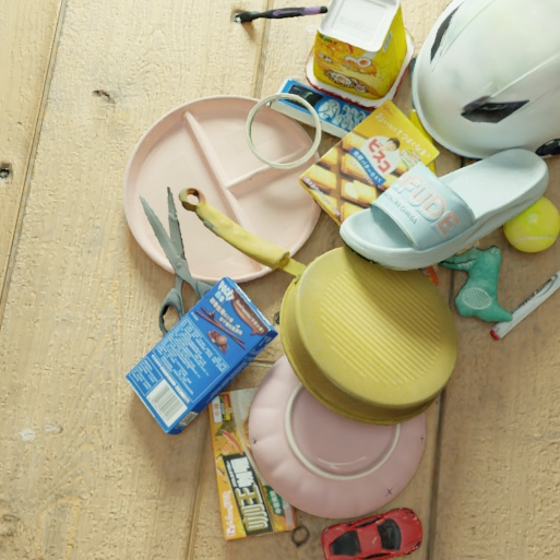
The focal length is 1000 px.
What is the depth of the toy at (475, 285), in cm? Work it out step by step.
Edges: (473, 247), (484, 321)
Actual size across the view ≈ 8.5 cm
Size in the image = √((484 − 473)² + (321 − 247)²) = 75 px
Depth = focal length × actual size / size in the image = 1000 × 8.5 / 75 = 113.3 cm
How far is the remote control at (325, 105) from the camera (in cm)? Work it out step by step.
Edges: (280, 89), (360, 122)
Actual size across the view ≈ 10.3 cm
Size in the image = √((360 − 280)² + (122 − 89)²) = 87 px
Depth = focal length × actual size / size in the image = 1000 × 10.3 / 87 = 118.4 cm
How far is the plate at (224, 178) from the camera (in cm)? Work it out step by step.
Edges: (124, 207), (319, 207)
Actual size across the view ≈ 22.5 cm
Size in the image = 319 − 124 = 195 px
Depth = focal length × actual size / size in the image = 1000 × 22.5 / 195 = 115.4 cm
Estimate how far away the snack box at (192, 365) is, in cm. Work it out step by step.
Edges: (253, 302), (148, 409)
Actual size across the view ≈ 16.0 cm
Size in the image = √((253 − 148)² + (409 − 302)²) = 150 px
Depth = focal length × actual size / size in the image = 1000 × 16.0 / 150 = 106.7 cm
